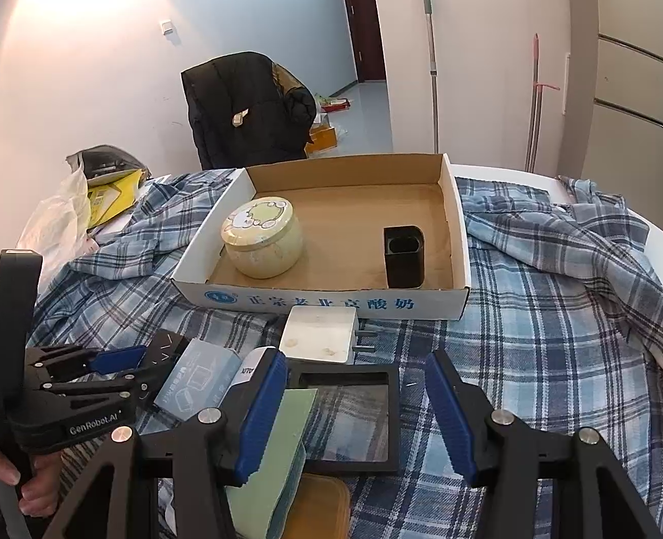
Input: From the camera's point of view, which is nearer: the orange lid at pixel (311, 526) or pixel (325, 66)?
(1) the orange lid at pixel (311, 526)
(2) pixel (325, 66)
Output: (1)
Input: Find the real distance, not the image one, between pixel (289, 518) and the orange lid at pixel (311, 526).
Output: 1.4 cm.
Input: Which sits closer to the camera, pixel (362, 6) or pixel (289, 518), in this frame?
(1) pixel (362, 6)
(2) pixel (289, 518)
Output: (2)
